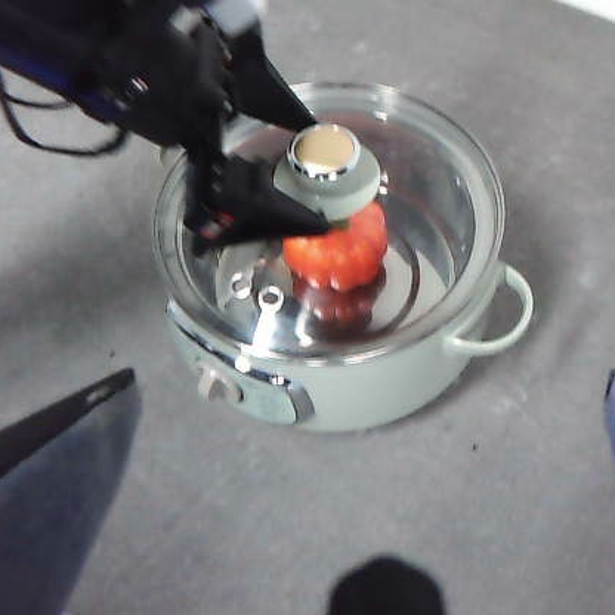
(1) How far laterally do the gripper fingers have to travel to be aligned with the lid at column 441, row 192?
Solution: 5cm right.
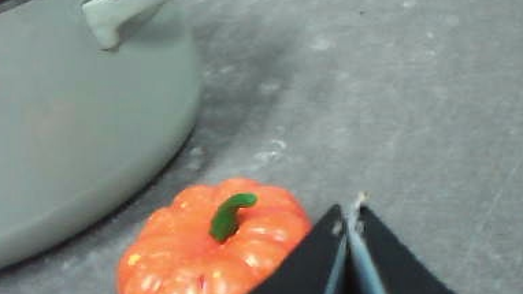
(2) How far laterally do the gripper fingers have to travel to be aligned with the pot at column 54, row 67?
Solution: 13cm left.
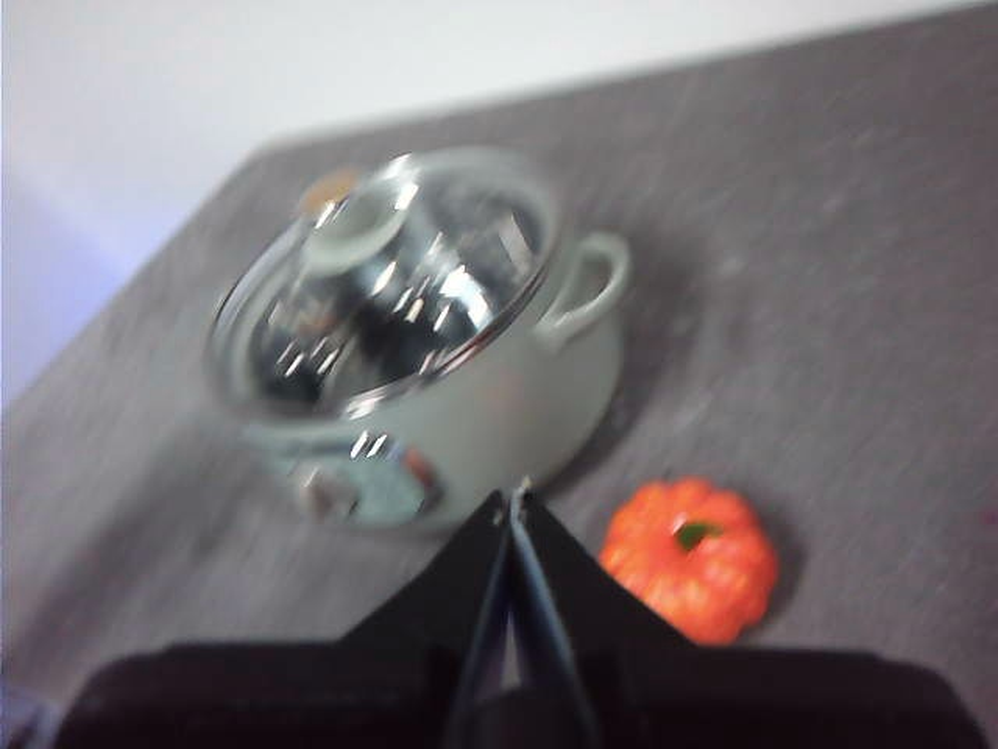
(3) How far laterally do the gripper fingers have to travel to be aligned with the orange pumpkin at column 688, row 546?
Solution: 8cm right.
